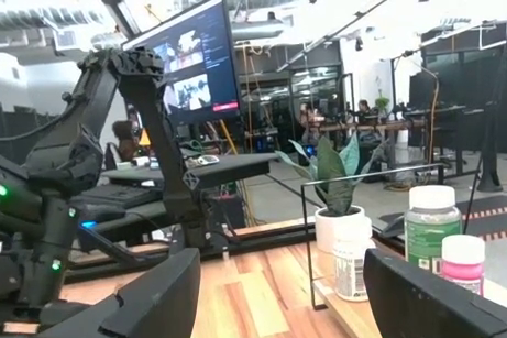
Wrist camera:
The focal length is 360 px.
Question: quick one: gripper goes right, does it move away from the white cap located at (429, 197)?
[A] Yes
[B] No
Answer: B

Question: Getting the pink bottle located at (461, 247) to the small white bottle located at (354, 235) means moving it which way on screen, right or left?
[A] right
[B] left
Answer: B

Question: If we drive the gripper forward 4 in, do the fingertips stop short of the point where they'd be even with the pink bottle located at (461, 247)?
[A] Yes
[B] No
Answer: A

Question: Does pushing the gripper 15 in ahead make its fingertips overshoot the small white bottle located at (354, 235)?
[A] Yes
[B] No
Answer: A

